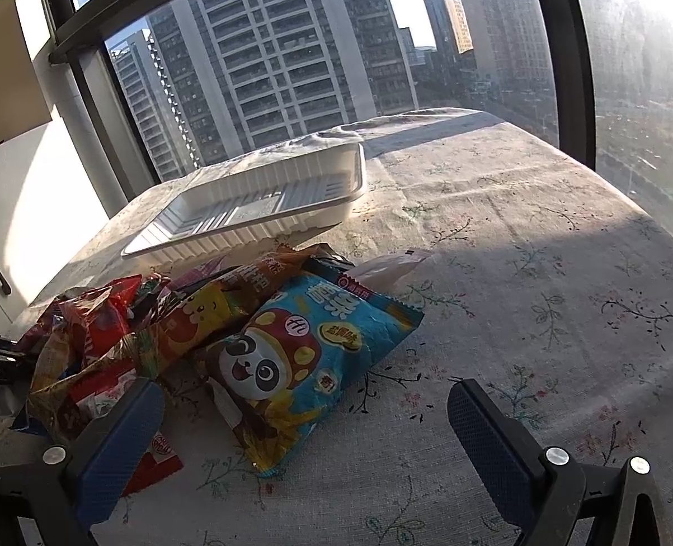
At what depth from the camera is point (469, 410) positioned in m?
0.092

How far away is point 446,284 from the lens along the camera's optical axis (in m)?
0.216

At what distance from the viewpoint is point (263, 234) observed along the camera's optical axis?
32.8cm

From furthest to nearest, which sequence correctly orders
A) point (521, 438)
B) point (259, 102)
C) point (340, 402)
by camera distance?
point (259, 102) > point (340, 402) > point (521, 438)

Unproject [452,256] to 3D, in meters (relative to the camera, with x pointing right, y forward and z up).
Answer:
(0.082, 0.237, 0.012)

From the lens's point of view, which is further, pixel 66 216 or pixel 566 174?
pixel 66 216

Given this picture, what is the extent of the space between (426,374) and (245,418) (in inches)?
3.50

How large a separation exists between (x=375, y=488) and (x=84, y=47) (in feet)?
3.336

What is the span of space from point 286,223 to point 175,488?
239 mm

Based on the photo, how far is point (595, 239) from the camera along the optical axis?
0.210m

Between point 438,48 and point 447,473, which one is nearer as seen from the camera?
point 447,473

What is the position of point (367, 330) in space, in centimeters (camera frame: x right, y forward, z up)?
(1.5, 16.7, -2.8)

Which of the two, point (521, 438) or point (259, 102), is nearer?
point (521, 438)

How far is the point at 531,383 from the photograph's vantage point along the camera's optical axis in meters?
0.139

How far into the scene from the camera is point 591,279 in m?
0.180

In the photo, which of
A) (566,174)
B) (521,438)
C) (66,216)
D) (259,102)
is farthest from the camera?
(259,102)

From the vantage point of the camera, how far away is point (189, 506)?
12.4 cm

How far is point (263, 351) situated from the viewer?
15.8cm

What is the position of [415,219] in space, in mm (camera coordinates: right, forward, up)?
(70, 297, 47)

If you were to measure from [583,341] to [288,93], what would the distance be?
80.1 cm

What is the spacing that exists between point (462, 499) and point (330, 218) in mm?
254

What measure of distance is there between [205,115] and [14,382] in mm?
774

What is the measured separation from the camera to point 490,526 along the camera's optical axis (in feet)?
0.303
